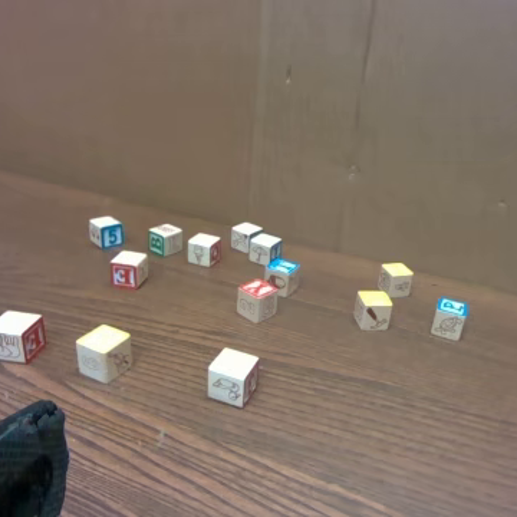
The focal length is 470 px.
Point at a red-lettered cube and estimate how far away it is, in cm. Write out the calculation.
Pixel: (131, 260)
Opposite edges: (129, 252), (129, 287)
Apparent size = 287 - 252 = 35 px
Real size ≈ 3.9 cm
Depth = focal length · real size / apparent size = 470 · 3.9 / 35 = 52.4 cm
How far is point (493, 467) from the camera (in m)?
0.332
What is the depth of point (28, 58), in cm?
77.5
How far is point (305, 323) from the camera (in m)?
0.479
